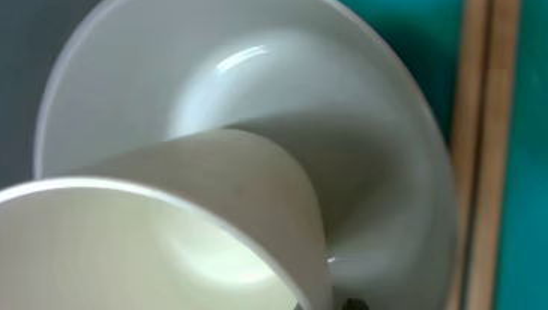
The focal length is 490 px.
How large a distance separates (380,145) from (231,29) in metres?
0.055

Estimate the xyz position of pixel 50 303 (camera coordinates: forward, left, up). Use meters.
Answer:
(0.116, 0.050, -0.033)

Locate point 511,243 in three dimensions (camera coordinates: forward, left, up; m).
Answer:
(0.137, -0.070, -0.026)

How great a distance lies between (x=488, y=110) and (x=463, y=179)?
2.1cm

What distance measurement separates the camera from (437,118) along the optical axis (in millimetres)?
139

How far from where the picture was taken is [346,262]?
0.508ft

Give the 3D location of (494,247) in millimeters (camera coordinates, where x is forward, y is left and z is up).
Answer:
(136, -64, -27)

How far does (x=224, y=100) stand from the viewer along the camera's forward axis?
0.155m

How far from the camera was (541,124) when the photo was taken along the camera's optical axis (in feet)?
0.422

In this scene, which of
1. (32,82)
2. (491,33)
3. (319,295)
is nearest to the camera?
(319,295)

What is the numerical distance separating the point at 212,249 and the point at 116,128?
0.046 metres

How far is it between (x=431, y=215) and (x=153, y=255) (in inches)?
3.19

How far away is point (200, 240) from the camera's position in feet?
0.482

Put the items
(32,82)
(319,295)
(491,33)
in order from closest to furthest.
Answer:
(319,295) → (491,33) → (32,82)

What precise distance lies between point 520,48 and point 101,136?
0.405 ft

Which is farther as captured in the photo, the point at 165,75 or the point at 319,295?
the point at 165,75

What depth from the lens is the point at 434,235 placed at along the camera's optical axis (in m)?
0.142

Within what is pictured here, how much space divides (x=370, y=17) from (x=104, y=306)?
108mm

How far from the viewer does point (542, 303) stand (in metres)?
0.136

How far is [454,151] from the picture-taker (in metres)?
0.137

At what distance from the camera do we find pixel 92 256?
12.7cm

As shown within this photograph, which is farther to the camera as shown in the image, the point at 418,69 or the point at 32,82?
the point at 32,82
